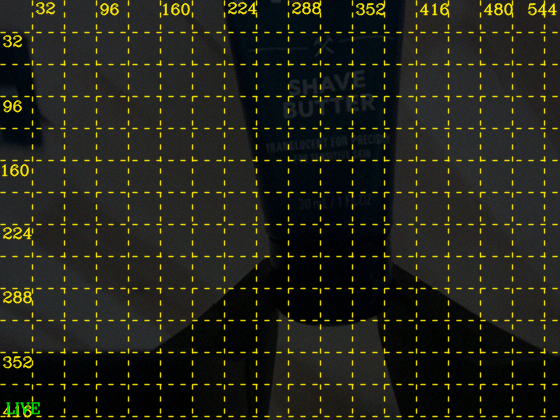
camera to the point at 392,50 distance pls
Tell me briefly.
Roughly 71 mm from the viewpoint.

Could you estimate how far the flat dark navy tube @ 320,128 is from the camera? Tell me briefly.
Somewhere near 73 mm.

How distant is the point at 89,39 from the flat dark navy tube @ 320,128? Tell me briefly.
Approximately 134 mm.

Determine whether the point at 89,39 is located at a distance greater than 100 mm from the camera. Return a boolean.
True

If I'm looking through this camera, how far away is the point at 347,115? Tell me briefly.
Around 72 mm.

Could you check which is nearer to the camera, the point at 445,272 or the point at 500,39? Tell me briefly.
The point at 500,39, by the look of it.

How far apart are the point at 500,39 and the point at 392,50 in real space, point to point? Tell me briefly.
Estimated: 132 mm.

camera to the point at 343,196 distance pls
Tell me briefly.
Approximately 77 mm.

